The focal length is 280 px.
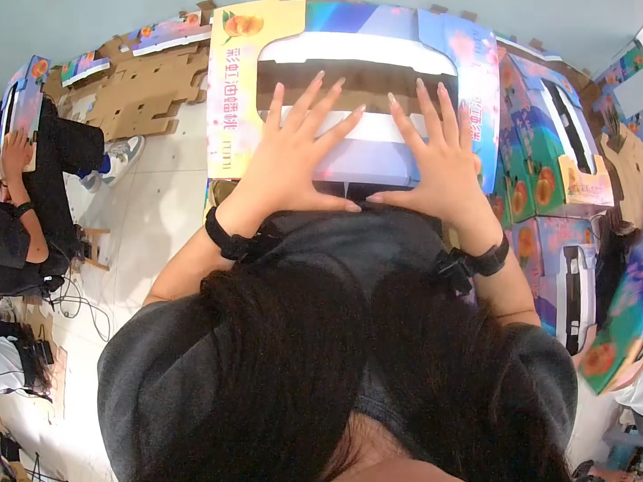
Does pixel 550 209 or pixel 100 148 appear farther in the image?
pixel 100 148

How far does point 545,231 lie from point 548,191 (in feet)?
0.297

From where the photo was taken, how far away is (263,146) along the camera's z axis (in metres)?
0.302

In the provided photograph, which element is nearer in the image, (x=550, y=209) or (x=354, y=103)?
(x=354, y=103)

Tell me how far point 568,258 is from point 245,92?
858 millimetres

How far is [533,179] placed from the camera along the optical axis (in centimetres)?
46.2

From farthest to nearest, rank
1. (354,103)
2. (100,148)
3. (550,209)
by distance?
(100,148)
(550,209)
(354,103)

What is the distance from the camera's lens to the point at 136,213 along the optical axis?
3.166ft

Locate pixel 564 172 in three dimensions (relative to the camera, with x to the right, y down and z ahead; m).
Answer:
(0.474, -0.128, 0.365)

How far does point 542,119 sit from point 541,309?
406 millimetres

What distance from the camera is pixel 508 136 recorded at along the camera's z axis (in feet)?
1.763

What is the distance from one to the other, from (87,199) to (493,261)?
1545 mm

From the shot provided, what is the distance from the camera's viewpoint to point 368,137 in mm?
330

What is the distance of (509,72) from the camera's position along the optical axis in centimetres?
45.2

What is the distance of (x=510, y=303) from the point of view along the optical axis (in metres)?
0.295

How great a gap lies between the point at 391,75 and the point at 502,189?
45.3 centimetres

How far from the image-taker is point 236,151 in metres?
0.324

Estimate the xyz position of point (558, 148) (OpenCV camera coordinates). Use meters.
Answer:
(0.498, -0.188, 0.387)

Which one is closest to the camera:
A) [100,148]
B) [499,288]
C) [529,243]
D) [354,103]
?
[499,288]

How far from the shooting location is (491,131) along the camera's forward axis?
30.2 centimetres

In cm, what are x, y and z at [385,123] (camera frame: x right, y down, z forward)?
(8.6, -15.4, 33.3)

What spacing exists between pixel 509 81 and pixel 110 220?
4.965ft
